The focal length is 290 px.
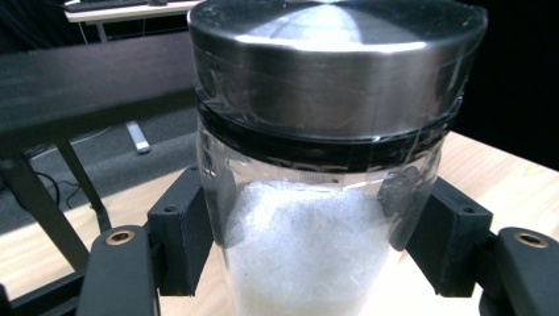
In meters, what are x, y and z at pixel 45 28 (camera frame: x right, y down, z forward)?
(-1.287, -0.715, 1.561)

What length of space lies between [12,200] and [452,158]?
1.655 metres

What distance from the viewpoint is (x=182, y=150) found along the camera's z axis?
1.555 metres

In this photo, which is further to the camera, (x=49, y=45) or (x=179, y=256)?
(x=49, y=45)

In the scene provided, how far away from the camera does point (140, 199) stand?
16.88 inches

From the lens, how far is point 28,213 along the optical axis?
3.838 ft

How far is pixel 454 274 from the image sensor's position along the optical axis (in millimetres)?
74

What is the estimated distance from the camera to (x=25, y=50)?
1.546 meters

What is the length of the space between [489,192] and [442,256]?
17.87 inches

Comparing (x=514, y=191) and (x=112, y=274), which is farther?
(x=514, y=191)

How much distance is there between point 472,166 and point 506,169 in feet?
0.177

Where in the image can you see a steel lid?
(336, 59)

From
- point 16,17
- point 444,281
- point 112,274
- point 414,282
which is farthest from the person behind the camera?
point 16,17

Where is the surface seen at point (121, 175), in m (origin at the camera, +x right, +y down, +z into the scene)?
(-0.758, 0.084, 1.370)

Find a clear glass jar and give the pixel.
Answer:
(317, 217)

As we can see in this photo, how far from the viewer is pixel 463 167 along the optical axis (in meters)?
0.479

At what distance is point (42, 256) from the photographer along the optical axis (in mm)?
358

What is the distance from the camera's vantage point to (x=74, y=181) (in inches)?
52.65

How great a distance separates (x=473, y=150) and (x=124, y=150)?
1.597 m
